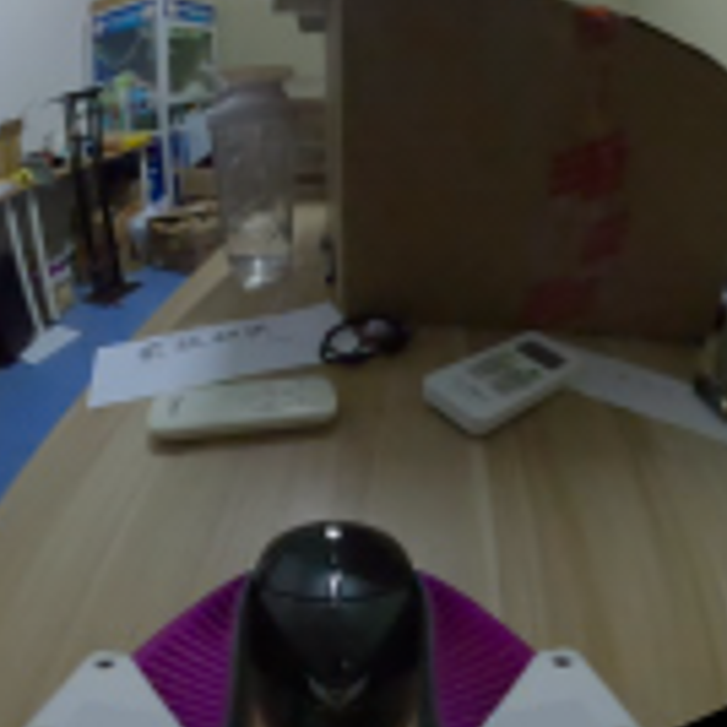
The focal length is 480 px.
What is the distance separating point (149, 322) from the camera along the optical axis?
0.422 meters

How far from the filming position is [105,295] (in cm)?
218.9

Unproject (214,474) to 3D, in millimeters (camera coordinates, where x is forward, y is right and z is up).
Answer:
(259, -86, -63)

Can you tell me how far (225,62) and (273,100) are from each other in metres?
3.683

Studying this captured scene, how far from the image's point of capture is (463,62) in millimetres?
294

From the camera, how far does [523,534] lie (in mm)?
228

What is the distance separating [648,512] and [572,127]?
285 mm

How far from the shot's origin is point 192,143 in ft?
9.298

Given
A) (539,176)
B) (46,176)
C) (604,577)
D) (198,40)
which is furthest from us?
(198,40)

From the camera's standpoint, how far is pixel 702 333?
1.395ft

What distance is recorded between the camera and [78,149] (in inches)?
75.89

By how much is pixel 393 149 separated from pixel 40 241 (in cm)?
220.9

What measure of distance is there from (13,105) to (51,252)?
103.5 centimetres

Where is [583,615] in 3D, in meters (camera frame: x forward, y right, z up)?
(0.184, 0.107, -0.116)

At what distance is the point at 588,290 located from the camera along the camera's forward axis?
39.7 cm

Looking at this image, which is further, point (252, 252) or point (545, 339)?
point (252, 252)

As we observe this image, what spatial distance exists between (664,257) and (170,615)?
0.476 m

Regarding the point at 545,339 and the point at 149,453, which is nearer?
the point at 149,453

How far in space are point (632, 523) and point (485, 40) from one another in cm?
34.1

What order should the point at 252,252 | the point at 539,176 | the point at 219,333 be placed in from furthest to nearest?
1. the point at 252,252
2. the point at 219,333
3. the point at 539,176

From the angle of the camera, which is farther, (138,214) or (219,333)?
(138,214)

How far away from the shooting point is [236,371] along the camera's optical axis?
0.350m

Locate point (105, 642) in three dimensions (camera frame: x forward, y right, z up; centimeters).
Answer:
(16.0, -11.3, -12.3)
